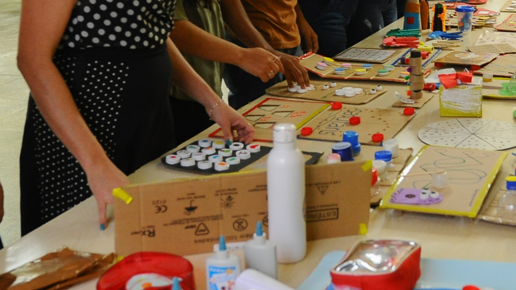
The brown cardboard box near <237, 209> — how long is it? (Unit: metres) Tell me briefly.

0.46 m or so.

